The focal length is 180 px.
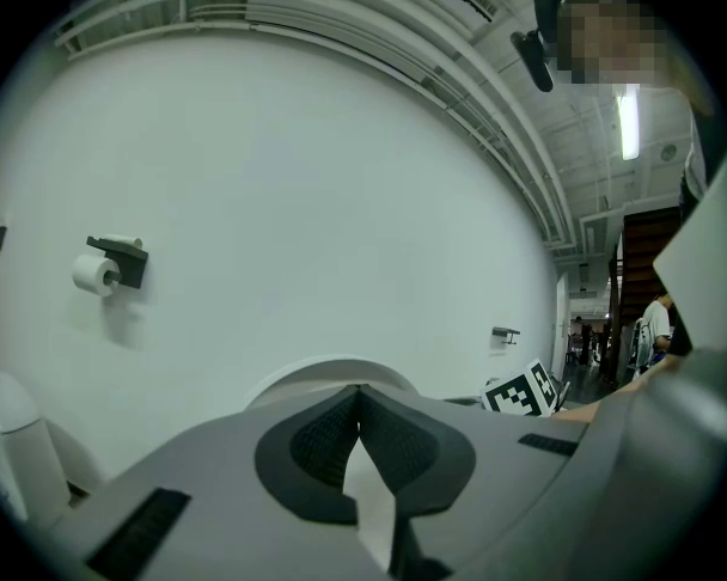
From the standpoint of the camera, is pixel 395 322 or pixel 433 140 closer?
pixel 395 322

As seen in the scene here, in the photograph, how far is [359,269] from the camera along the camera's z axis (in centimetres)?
56.5

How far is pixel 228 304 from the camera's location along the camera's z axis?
38.3cm

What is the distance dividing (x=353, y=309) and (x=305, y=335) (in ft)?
0.531

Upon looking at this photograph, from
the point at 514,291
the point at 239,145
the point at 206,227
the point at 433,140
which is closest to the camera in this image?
the point at 206,227

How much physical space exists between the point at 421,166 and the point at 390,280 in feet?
2.018

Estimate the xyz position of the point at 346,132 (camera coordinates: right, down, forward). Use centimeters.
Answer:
(-6.0, -63.1, 58.5)

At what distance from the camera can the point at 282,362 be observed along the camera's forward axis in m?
0.435

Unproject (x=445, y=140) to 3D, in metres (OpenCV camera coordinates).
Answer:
(0.537, -0.969, 0.930)

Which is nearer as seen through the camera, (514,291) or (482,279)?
(482,279)

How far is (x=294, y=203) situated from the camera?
481 mm

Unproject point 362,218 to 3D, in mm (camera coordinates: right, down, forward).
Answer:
(-1, -244, 587)

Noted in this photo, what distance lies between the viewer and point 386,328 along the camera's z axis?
599 mm

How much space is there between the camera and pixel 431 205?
764mm

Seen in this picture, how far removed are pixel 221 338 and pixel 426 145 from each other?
1.236m

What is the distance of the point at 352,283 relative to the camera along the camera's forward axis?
0.550 meters

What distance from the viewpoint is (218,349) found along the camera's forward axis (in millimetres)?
360

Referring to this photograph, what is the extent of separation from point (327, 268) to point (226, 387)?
0.430 metres

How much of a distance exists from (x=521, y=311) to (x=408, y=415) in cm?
179.5

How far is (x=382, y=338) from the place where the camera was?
58.7cm

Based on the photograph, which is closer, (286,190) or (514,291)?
(286,190)

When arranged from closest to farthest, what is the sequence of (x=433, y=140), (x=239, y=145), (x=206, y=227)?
(x=206, y=227), (x=239, y=145), (x=433, y=140)

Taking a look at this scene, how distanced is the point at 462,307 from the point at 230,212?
0.976 metres
